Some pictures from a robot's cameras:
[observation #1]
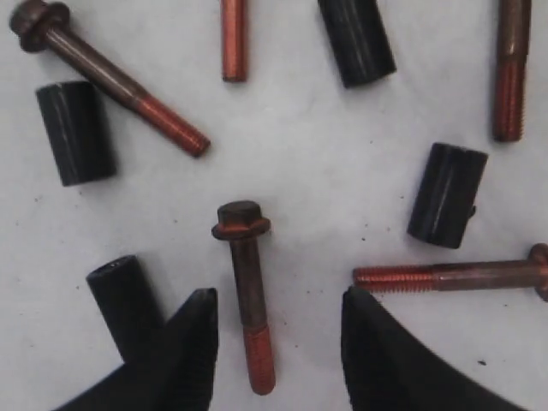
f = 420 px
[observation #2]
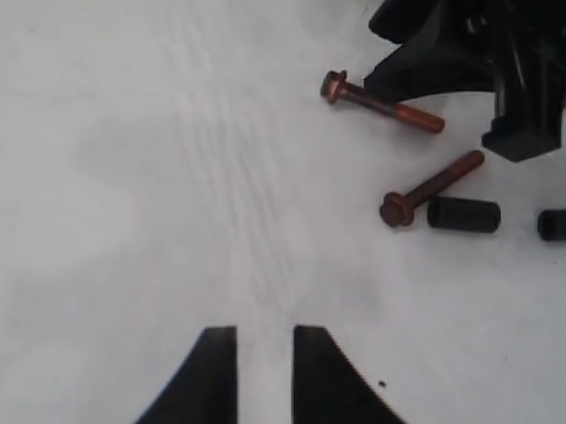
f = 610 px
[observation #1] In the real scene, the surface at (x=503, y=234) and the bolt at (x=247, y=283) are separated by 96 millimeters, point to point.
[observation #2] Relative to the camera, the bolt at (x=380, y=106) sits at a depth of 353 millimeters.
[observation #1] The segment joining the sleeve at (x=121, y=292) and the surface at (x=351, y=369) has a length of 92 millimeters.
